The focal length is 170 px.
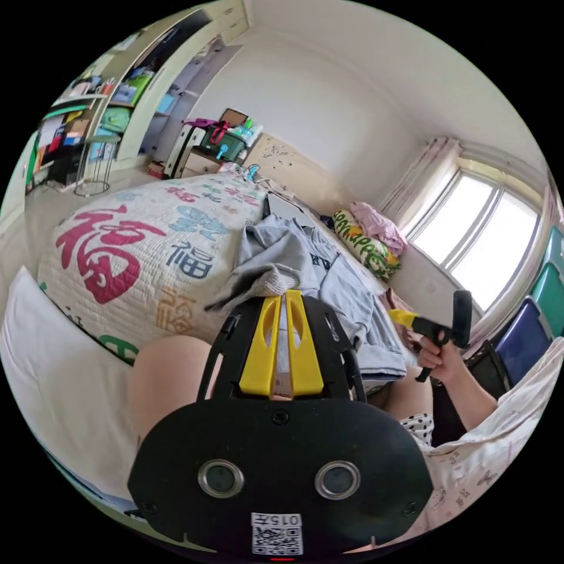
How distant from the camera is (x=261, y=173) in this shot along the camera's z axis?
90.09 inches

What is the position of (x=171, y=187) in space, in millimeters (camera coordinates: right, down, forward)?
(-467, -414, 516)

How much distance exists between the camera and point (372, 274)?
188.2 cm

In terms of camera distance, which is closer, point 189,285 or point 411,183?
point 189,285

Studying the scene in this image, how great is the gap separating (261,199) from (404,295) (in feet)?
6.64

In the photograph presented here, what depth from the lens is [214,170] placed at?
1.75 meters

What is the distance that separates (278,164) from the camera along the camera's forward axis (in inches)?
88.42

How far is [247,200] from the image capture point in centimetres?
100.2

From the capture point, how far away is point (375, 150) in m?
2.03

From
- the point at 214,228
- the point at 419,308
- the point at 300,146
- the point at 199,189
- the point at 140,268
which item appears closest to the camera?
the point at 140,268

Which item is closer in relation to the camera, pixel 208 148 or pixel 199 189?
pixel 199 189

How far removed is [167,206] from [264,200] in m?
0.98

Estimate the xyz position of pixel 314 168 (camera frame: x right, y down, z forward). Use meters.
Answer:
(0.519, -1.988, 2.328)

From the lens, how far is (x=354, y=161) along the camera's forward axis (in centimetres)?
221.3

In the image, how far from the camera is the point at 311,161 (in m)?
2.25

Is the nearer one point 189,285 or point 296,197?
point 189,285

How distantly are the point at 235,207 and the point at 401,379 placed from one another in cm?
110.2

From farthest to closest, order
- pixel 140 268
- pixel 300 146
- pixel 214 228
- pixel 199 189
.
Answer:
pixel 300 146
pixel 199 189
pixel 214 228
pixel 140 268

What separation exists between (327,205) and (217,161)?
196.2 cm

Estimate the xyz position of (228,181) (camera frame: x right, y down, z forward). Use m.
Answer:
(-0.458, -0.880, 1.170)

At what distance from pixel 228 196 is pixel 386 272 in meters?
2.11

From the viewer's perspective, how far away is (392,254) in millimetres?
1938

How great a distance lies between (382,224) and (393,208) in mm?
905
